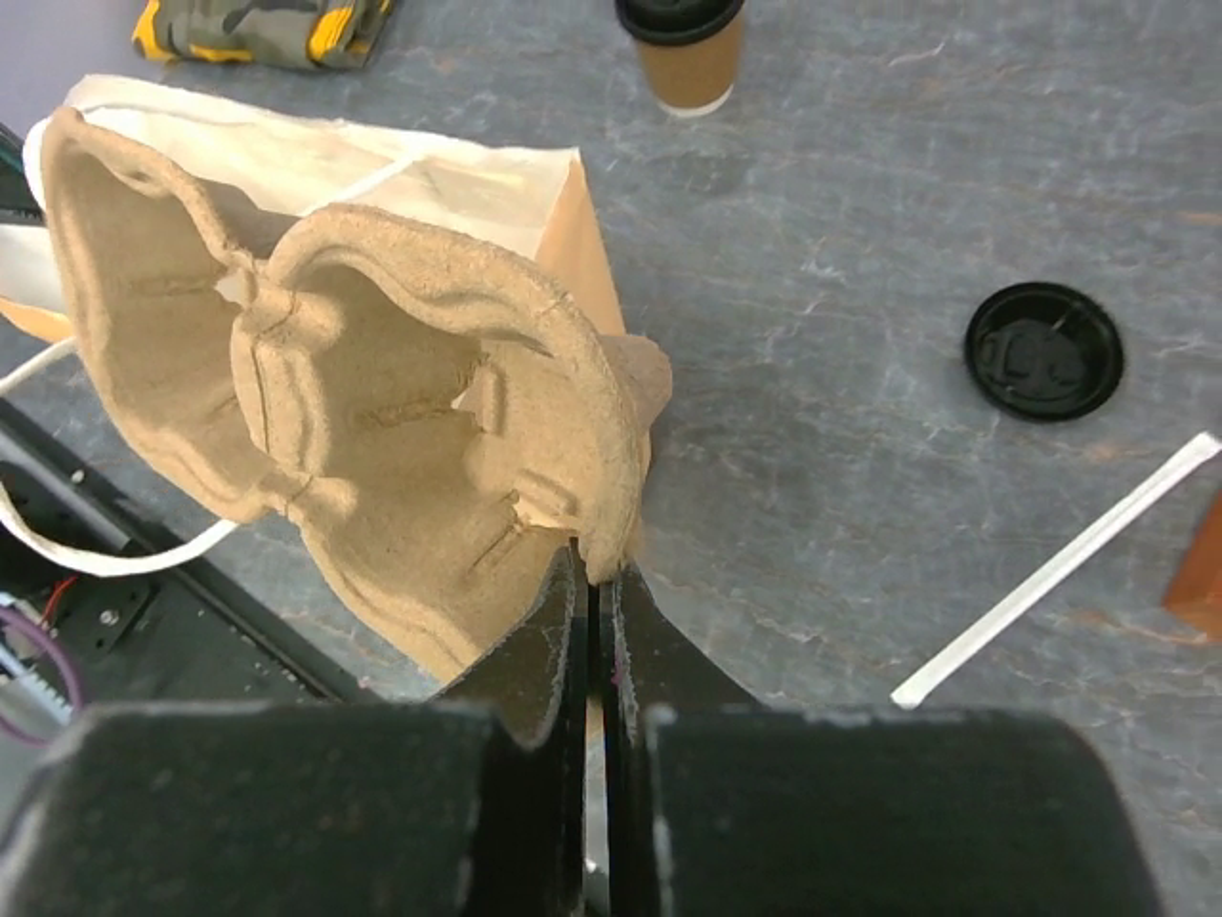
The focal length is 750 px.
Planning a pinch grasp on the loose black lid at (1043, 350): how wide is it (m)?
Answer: 0.089 m wide.
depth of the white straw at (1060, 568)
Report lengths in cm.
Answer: Close to 43.0 cm.
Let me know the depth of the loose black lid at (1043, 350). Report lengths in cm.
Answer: Close to 46.2 cm.
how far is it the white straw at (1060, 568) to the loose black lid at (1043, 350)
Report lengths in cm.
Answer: Looks like 13.5 cm.
